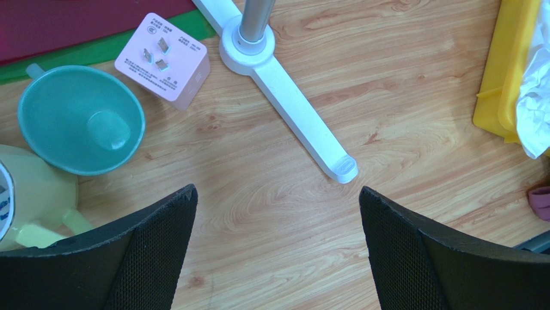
[request] Someone meant to say 'the right one' of the teal cup and the pink plug, as the camera sees them, but said 'the left one' by mistake. Which did they intend, the pink plug or the teal cup?
[reply] the pink plug
[request] Which way, right or left in the camera view, would the pink plug need to slide to close the horizontal gap with the teal cup?
[reply] left
[request] If you scatter-plot the objects' pixel coordinates on matplotlib's default y-up axes without inverting them, which of the pink plug or the teal cup is plotted lower?
[reply] the pink plug
